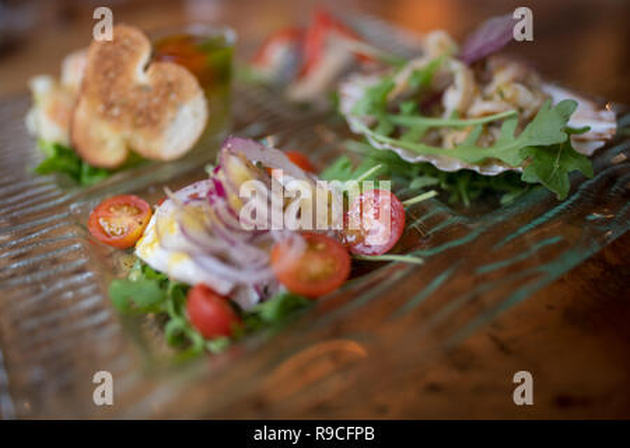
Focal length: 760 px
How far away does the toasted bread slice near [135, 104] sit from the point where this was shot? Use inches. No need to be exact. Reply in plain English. Along the camera's viewing axis, the toasted bread slice near [135, 104] is 13 inches out.
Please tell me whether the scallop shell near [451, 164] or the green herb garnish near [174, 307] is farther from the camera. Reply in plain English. Ranking the scallop shell near [451, 164] and the green herb garnish near [174, 307] by depth, the farther comes out as the scallop shell.
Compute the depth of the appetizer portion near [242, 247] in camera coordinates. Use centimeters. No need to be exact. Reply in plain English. Relative to the camera, the appetizer portion near [242, 247] sits at a depth of 25 centimeters.
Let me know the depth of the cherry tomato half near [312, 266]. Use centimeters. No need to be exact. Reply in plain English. The camera sees the cherry tomato half near [312, 266] at a depth of 25 centimeters.
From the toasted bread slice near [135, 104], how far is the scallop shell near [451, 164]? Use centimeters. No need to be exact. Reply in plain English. The actual distance between the toasted bread slice near [135, 104] and the scallop shell near [451, 164] is close to 14 centimeters.
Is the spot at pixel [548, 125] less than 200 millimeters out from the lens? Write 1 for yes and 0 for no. 0
